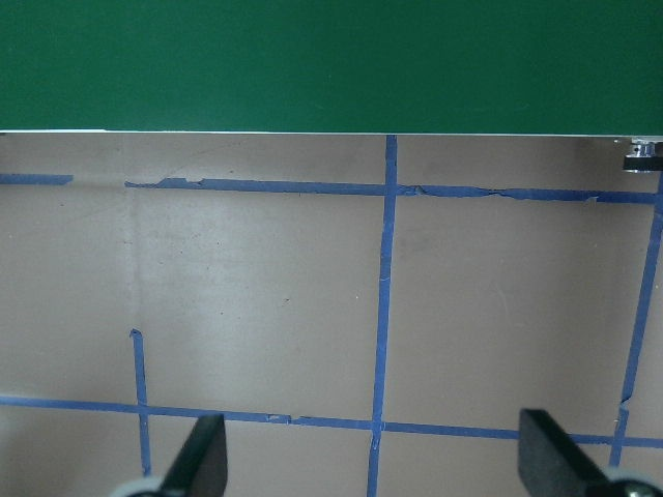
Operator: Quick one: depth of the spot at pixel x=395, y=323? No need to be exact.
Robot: It's 0.47m away.
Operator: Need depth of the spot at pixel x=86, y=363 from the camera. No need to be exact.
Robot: 0.50m or so.
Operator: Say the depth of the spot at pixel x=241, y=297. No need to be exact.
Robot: Approximately 0.47m.
